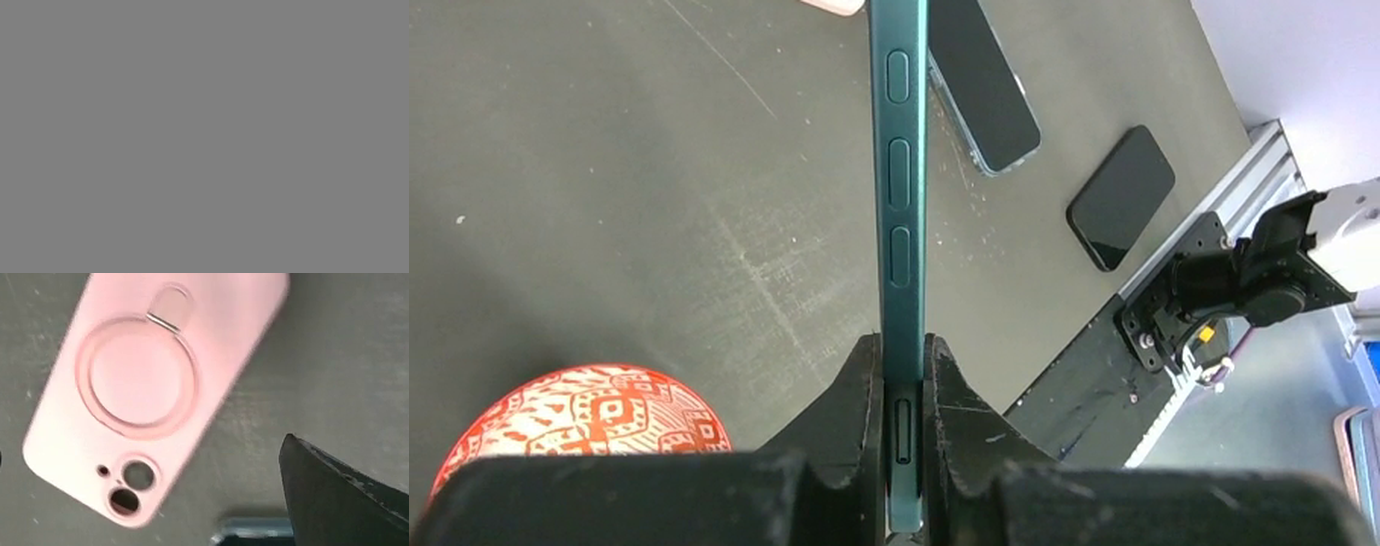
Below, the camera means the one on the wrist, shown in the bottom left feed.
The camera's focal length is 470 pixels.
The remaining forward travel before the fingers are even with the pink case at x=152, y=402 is 50 millimeters.
